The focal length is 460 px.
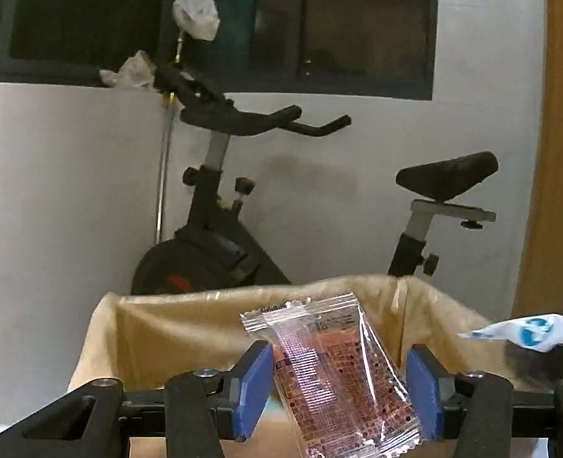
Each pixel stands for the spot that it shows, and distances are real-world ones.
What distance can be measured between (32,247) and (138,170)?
1.442ft

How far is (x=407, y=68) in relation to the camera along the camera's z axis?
4.350 feet

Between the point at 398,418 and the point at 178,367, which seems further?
the point at 178,367

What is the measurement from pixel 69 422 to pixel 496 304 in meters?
1.345

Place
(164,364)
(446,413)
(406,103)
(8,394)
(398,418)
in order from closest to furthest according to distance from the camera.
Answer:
1. (446,413)
2. (398,418)
3. (164,364)
4. (8,394)
5. (406,103)

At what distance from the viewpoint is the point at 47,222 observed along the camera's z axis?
1120 mm

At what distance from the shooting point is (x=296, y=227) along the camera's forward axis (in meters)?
1.497

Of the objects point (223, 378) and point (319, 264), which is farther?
point (319, 264)

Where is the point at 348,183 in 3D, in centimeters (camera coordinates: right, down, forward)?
(20.7, -14.2, 141.8)

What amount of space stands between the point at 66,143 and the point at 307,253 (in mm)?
823

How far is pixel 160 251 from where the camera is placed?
54.14 inches

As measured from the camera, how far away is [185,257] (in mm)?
1356

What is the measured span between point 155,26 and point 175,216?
67.3 cm

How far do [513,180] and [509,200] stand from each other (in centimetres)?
6.0

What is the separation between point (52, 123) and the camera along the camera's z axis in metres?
1.102

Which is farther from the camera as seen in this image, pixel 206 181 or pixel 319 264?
pixel 319 264

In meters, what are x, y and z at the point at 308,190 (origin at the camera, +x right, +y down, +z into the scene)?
(0.087, -0.124, 1.469)

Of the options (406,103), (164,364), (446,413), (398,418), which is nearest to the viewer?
(446,413)

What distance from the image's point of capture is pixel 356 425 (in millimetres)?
132

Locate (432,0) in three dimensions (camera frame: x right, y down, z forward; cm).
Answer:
(44.7, -72.0, 125.1)

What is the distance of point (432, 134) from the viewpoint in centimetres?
128.2

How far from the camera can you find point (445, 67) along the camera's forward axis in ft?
4.060

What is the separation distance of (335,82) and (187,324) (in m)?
1.241
